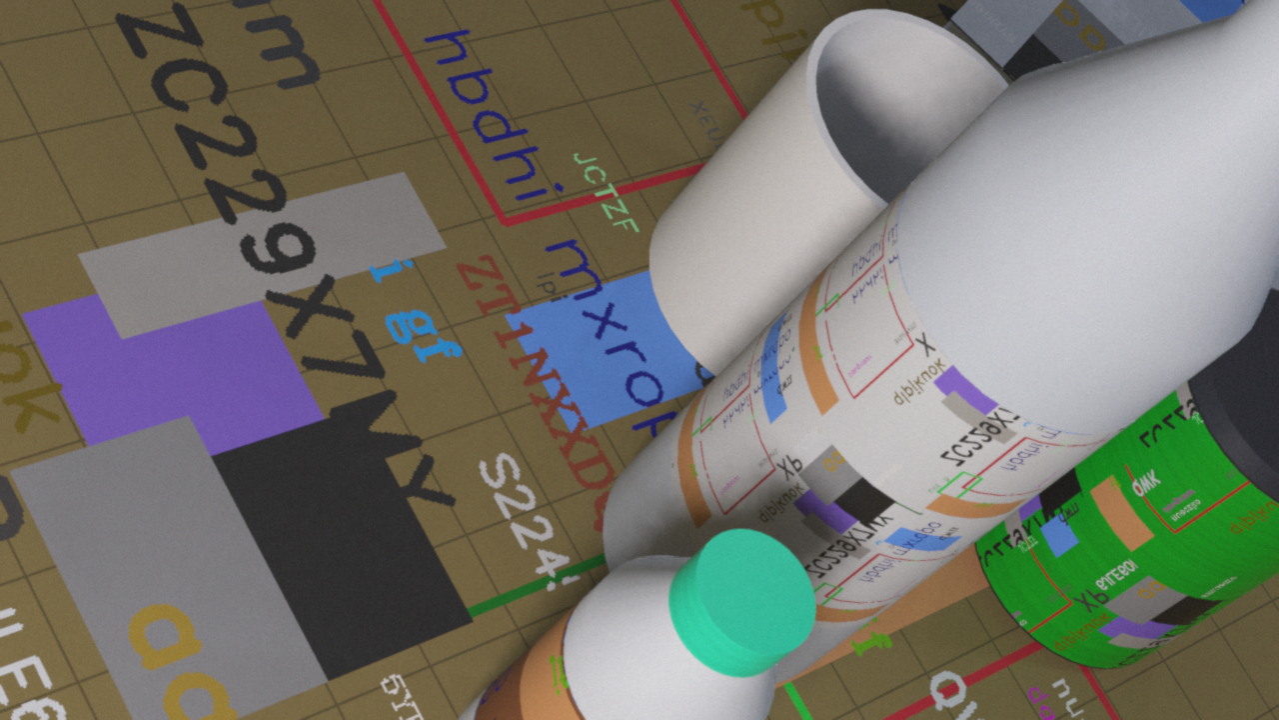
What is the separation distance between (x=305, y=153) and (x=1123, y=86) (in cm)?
26.0

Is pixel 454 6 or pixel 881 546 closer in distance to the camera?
pixel 881 546

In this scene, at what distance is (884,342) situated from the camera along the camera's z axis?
0.54m

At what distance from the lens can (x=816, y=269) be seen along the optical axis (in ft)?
2.12

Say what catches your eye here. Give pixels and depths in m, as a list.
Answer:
- bottle (666, 640): 0.516 m

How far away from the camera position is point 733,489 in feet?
1.93

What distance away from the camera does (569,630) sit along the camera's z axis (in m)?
0.54

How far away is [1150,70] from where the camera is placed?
487 millimetres

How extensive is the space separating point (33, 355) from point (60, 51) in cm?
9.7

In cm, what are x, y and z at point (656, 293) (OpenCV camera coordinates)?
(0.5, -2.0, 69.6)

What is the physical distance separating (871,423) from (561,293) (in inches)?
6.22

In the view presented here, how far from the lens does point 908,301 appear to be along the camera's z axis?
527 mm

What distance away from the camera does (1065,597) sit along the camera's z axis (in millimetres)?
677

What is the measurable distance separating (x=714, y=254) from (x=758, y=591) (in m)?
0.18

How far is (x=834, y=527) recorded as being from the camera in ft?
1.88

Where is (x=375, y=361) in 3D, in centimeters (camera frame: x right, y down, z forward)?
(-7.2, 0.0, 63.7)

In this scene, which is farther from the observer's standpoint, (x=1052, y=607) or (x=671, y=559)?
(x=1052, y=607)

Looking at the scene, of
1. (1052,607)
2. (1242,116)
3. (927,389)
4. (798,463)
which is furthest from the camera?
(1052,607)
